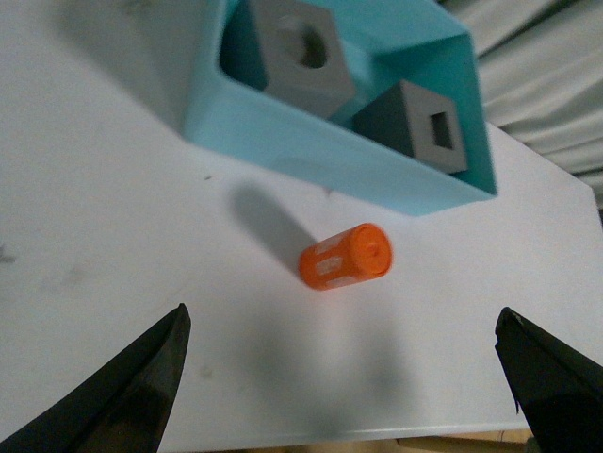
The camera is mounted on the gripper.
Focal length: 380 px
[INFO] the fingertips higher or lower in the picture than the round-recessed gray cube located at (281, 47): lower
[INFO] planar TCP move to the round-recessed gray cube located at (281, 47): 2.5 cm to the left, 4.7 cm up
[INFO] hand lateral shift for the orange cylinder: 3.4 cm to the right
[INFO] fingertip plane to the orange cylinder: 16.5 cm
